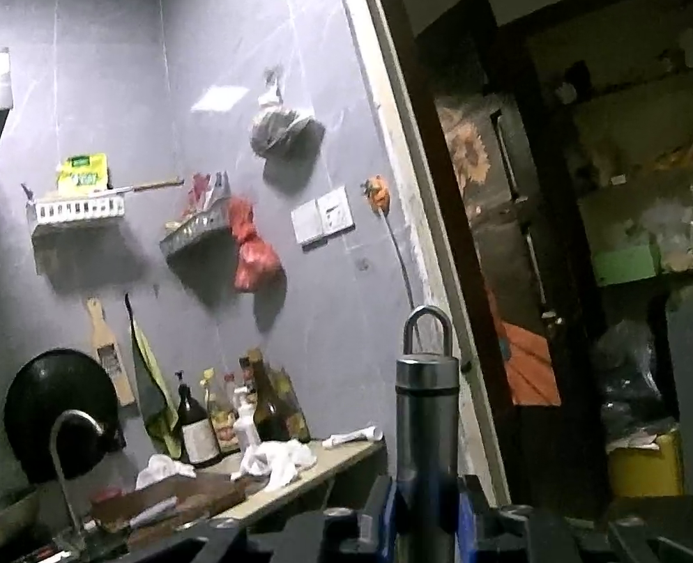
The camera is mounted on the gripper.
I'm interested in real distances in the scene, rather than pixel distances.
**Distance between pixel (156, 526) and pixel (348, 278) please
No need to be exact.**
It comes to 67cm.

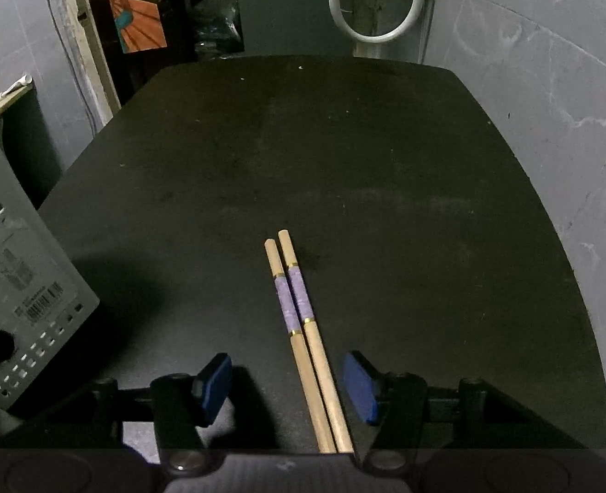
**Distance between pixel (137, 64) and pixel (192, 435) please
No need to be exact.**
It comes to 195cm.

